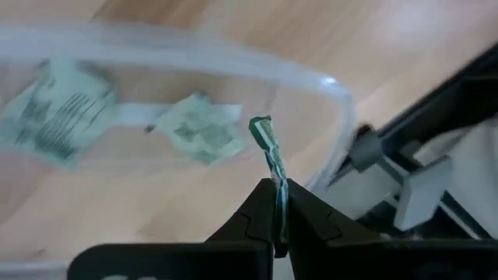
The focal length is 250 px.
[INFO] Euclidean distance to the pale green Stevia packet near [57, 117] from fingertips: 9.2 centimetres
